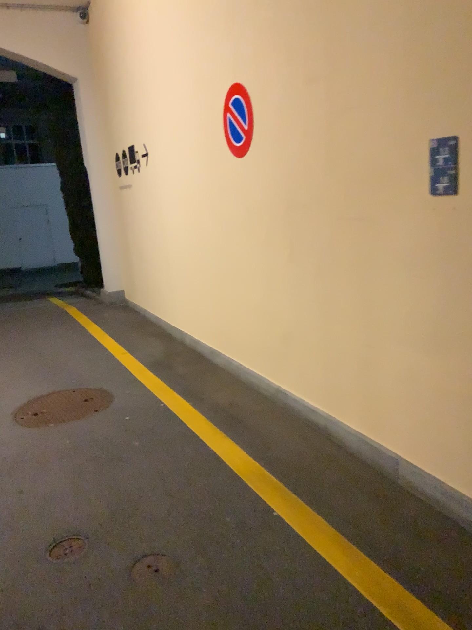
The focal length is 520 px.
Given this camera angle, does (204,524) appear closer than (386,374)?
Yes

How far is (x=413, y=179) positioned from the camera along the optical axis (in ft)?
7.47

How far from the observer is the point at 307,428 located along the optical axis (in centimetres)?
339

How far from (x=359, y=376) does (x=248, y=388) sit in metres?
1.43

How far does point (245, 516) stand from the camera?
2.51 meters

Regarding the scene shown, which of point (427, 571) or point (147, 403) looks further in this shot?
point (147, 403)

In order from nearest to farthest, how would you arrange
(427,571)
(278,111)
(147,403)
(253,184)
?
(427,571) < (278,111) < (253,184) < (147,403)

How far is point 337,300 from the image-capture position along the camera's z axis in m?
2.98

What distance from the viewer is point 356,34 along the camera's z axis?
2441 millimetres

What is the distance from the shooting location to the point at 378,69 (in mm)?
2346

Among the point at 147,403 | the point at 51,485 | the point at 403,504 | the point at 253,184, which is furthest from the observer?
the point at 147,403

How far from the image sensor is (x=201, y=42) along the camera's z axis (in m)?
4.07

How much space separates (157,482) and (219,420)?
83 centimetres

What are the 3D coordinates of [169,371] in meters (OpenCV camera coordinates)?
(-0.60, 0.58, 4.77)

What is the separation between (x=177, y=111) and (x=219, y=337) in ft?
6.98

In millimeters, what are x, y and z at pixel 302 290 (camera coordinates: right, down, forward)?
(429, -112, 3299)

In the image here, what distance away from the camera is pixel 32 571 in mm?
2254

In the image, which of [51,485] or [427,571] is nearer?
[427,571]

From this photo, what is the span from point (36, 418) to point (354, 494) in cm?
251

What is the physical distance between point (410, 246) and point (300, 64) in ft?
4.18

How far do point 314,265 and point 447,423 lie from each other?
120 centimetres

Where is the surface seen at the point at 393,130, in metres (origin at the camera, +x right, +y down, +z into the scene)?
(0.71, -0.80, 2.33)

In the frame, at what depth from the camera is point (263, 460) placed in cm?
303
